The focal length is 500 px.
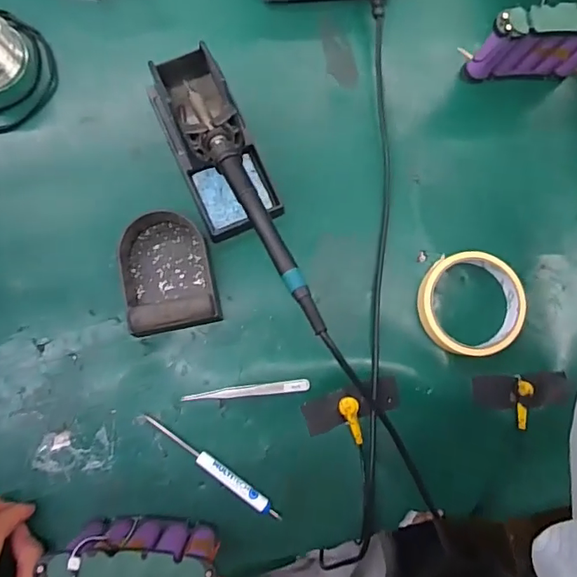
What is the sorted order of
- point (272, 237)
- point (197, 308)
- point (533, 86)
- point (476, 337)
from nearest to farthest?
1. point (272, 237)
2. point (197, 308)
3. point (476, 337)
4. point (533, 86)

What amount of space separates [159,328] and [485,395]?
0.942ft

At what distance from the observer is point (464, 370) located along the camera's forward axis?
0.443 metres

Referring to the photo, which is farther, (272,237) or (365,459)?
(365,459)

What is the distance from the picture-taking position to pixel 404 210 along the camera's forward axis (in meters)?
0.450

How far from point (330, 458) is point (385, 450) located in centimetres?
4.8

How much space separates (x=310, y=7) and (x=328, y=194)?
0.178 metres

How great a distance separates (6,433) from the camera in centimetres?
41.7

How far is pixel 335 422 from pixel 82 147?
0.334m

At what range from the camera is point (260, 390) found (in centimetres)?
42.3

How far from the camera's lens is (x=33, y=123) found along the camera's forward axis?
45.4 cm

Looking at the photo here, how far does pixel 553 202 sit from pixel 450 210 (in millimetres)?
105

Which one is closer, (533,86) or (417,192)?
(417,192)

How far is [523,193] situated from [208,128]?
0.303 m

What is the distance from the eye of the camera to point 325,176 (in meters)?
0.503

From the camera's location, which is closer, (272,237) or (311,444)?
(272,237)

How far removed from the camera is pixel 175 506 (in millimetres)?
422

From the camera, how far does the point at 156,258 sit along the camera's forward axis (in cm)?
43.6

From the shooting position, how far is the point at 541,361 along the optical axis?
1.458ft

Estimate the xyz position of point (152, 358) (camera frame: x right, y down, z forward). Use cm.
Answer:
(-11.8, 6.0, 43.1)

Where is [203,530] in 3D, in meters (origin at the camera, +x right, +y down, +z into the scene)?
(-0.069, 0.198, 0.408)

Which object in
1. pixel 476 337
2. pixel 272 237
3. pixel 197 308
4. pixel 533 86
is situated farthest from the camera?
pixel 533 86

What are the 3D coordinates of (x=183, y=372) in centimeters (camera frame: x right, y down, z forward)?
(-9.0, 7.2, 43.1)
